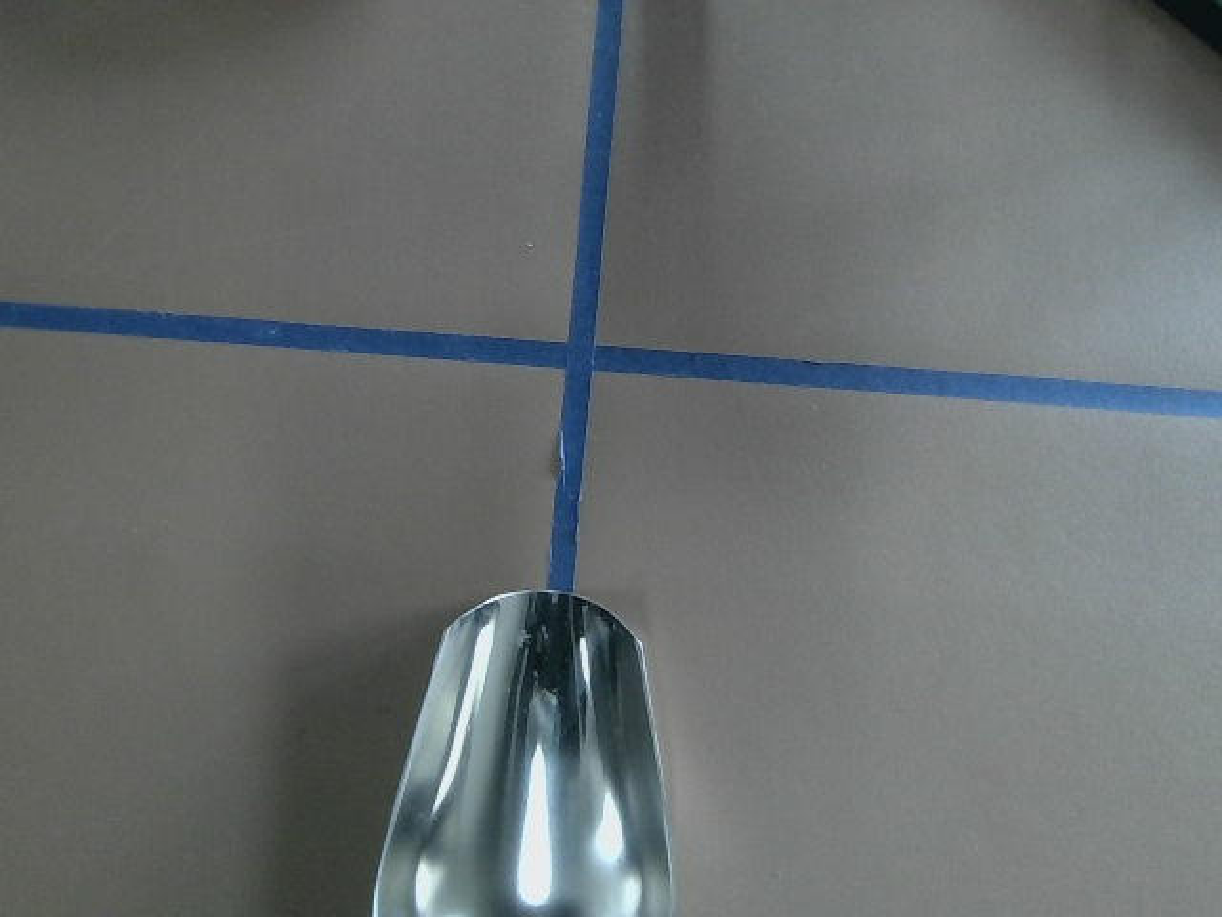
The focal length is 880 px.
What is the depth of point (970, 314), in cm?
33.6
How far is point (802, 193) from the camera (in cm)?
34.0
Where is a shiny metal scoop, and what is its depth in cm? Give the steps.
Pixel: (531, 803)
Opposite edges: (409, 754), (655, 754)
Size in the image = 655 - 409 = 246 px
Real size ≈ 8.7 cm
Distance = focal length · real size / size in the image = 880 · 8.7 / 246 = 31.1 cm
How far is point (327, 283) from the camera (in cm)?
34.2
